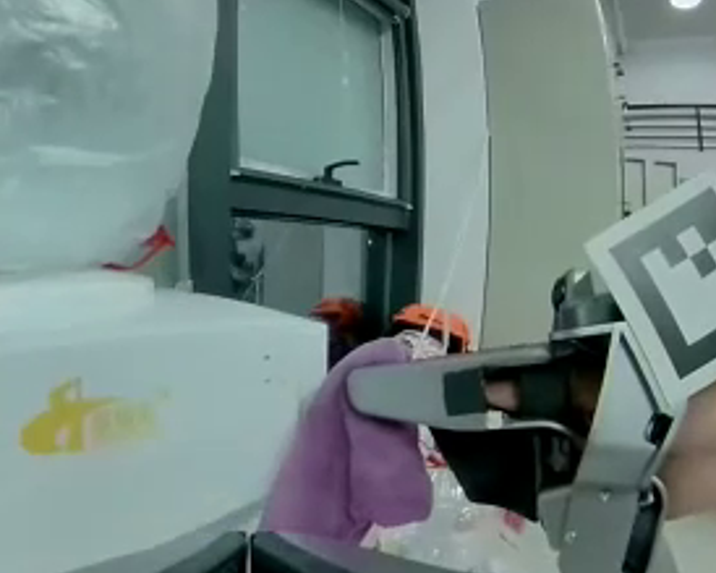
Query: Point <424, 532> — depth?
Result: 820 millimetres
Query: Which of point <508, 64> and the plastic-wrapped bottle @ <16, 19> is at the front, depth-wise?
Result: The plastic-wrapped bottle @ <16, 19>
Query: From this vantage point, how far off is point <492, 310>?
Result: 1409 millimetres
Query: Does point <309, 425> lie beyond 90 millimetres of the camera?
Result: Yep
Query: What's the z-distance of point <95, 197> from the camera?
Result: 173 millimetres
